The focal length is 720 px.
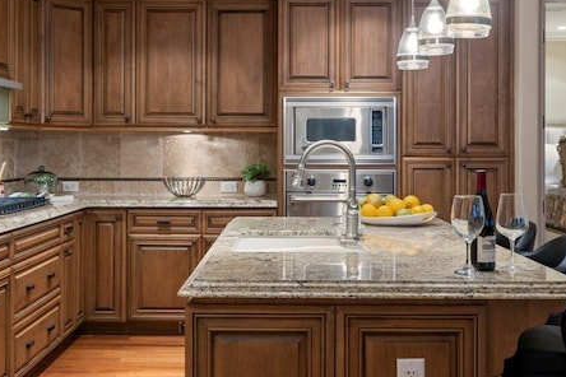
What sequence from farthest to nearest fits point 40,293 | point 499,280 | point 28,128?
point 28,128 > point 40,293 > point 499,280

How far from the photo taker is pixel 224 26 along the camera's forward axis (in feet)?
16.6

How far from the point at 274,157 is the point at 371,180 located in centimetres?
91

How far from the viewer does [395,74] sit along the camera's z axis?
4884 millimetres

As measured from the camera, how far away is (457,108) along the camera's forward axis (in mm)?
4901

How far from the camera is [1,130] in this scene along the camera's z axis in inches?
187

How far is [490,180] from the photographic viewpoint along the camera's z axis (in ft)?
16.1

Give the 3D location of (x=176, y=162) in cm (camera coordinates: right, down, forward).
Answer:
(-81, -20, 547)

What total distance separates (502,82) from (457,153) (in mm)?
578

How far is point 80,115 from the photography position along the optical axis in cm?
504

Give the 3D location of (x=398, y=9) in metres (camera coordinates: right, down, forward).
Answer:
(0.78, -1.22, 4.88)

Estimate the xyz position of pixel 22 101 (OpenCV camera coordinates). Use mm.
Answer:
(-1656, -554, 4533)

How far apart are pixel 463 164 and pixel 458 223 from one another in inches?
118

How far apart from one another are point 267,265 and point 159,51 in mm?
3260

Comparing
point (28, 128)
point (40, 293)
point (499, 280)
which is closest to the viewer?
point (499, 280)

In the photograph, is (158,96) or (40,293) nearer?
(40,293)

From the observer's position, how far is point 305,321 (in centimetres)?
197

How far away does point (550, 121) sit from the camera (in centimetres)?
854

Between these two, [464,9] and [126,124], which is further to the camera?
[126,124]

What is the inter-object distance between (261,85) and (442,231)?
2411mm

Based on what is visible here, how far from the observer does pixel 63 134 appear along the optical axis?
17.7 feet

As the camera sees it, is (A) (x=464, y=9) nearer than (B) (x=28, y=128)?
Yes

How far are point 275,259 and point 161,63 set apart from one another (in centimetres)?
313
